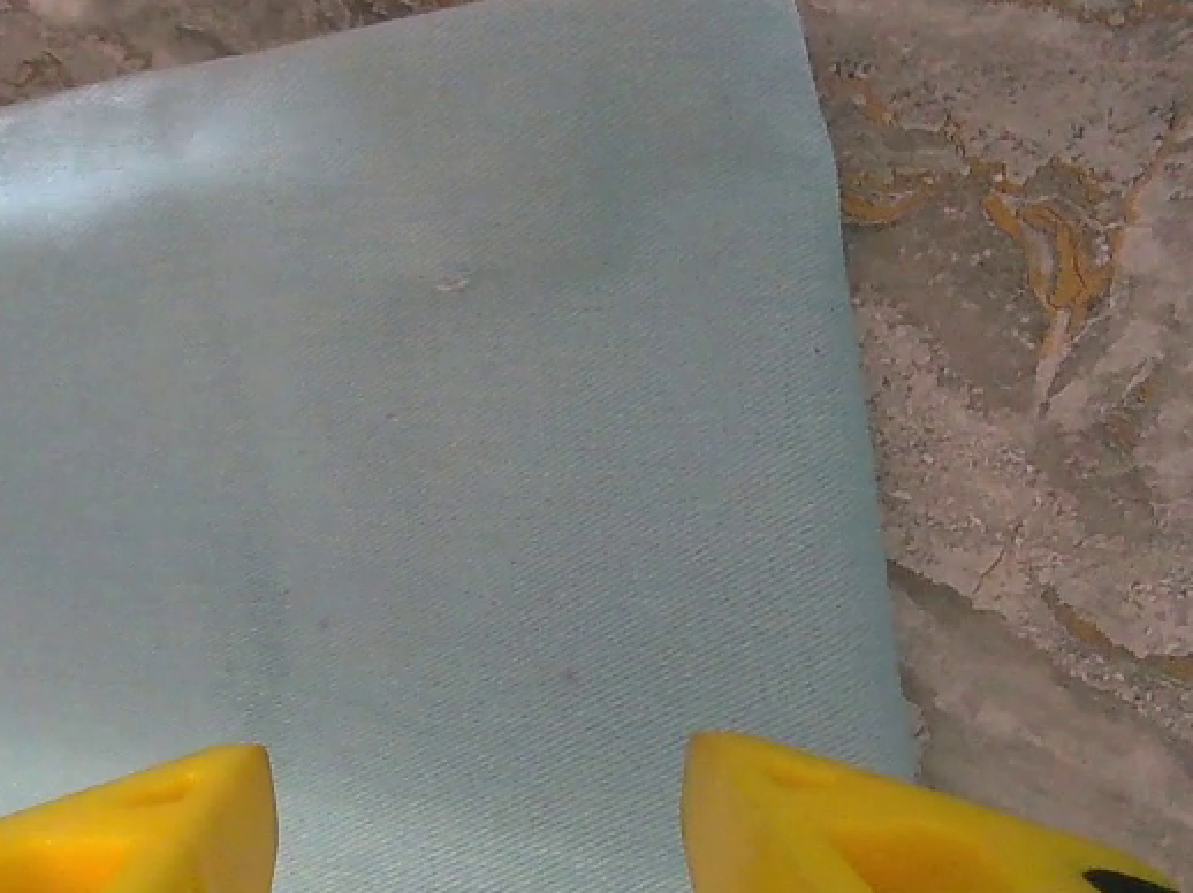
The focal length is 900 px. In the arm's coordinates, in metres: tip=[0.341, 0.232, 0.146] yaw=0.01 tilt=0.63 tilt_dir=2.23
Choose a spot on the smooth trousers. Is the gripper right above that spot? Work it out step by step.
Smooth trousers: pixel (351, 420)
Where the gripper would land: (686, 623)
Offset right in the image ≈ -0.078 m
Offset up in the image ≈ 0.048 m
Image right, in the arm's axes = (cos(yaw), sin(yaw)) = (cos(0.01), sin(0.01)) = (1.000, 0.010)
Image up, in the arm's axes = (-sin(yaw), cos(yaw)) = (-0.010, 1.000)
Move = offset right · image right + offset up · image up = -0.078 · (1.000, 0.010) + 0.048 · (-0.010, 1.000) = (-0.078, 0.047) m
New position = tip + move = (0.341, 0.232) + (-0.078, 0.047) = (0.263, 0.279) m
Length of the move = √((-0.078)² + 0.047²) = 0.091 m
Lined up (within 0.02 m)? 0.091 ≥ 0.02, so no
